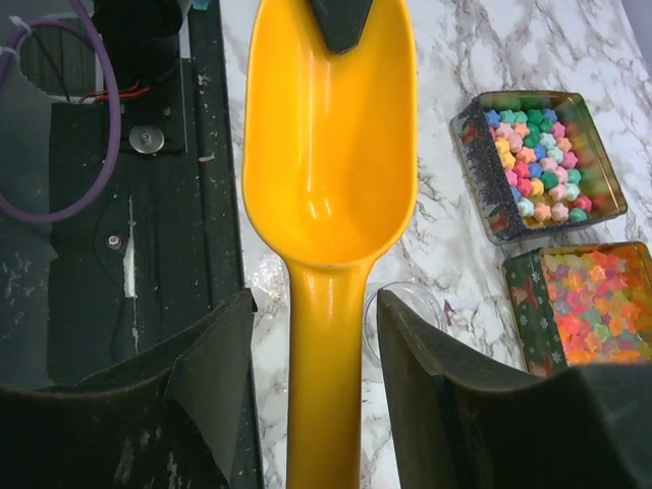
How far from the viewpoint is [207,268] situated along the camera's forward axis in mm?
365

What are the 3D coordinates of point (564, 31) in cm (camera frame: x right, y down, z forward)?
(37.5, -34.4, 62.8)

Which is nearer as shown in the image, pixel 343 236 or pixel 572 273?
pixel 343 236

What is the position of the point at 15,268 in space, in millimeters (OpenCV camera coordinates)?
(-248, 17, 312)

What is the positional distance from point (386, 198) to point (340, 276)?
33 millimetres

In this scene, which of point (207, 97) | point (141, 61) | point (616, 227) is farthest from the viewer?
point (616, 227)

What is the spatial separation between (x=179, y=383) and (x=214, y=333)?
0.093 ft

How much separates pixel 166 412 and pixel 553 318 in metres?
0.414

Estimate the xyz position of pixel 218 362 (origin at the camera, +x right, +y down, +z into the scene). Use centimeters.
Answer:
(-2.7, 2.8, 9.8)

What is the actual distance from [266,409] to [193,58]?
0.359 m

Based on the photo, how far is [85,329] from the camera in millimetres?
315

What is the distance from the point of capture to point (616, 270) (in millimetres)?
487

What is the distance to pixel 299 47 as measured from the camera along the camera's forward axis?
0.149 m

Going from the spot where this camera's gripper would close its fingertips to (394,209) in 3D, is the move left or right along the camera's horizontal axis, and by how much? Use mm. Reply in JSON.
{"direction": "right", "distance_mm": 27}

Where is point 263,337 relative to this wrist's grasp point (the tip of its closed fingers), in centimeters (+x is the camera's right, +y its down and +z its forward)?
(-5.3, 6.2, 21.0)

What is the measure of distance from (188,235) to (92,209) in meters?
0.083

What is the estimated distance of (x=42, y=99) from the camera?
35.3 cm

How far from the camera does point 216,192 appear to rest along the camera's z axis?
38.8cm

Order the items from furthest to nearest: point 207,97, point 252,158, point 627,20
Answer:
point 627,20 > point 207,97 > point 252,158

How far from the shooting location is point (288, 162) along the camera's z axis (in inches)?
5.75

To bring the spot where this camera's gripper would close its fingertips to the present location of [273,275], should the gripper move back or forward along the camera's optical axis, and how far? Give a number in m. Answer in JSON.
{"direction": "forward", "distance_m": 0.228}

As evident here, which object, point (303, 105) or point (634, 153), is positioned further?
point (634, 153)

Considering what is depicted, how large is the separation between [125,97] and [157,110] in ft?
0.097

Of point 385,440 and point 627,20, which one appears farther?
point 627,20

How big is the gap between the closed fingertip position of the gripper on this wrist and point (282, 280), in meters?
0.233

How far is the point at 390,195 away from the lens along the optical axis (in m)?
0.135

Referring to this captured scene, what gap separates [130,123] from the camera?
14.51 inches
